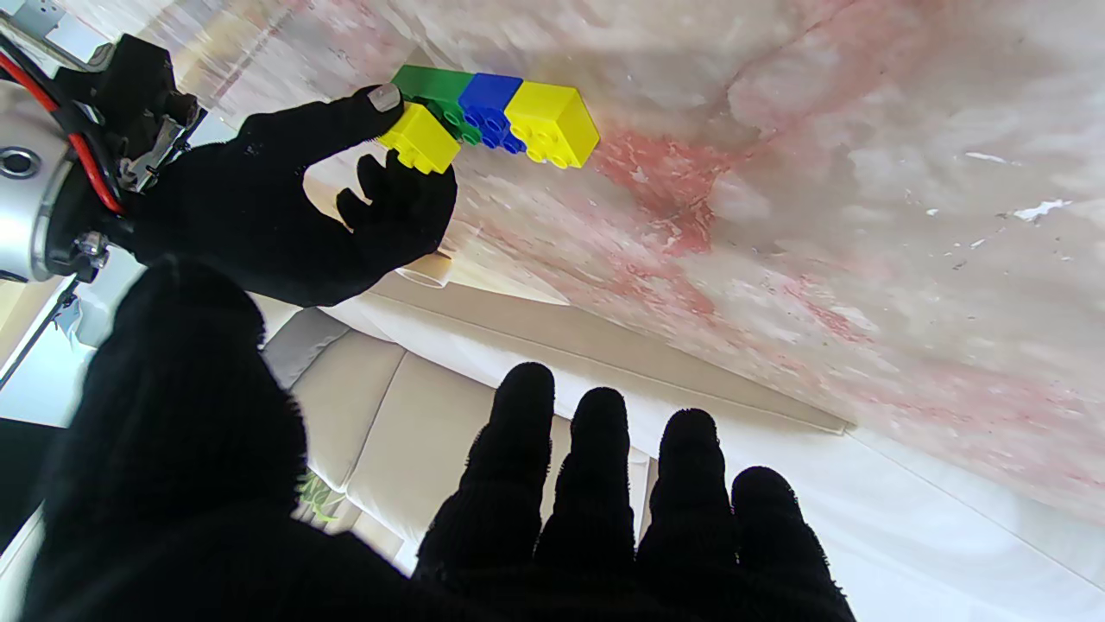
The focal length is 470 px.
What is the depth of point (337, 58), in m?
0.296
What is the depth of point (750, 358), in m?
0.439
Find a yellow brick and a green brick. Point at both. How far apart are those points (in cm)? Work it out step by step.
Yellow brick: pixel (546, 111), depth ≈ 20.8 cm
Green brick: pixel (432, 87), depth ≈ 24.6 cm
Gap across the image ≈ 6.8 cm
Depth gap = 24.6 - 20.8 = 3.8 cm
Total distance = sqrt(gap across the image^2 + depth gap^2) = sqrt(6.8^2 + 3.8^2) = 7.8 cm
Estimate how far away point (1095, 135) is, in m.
0.117
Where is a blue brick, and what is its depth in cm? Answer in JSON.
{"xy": [485, 98], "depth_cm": 22.5}
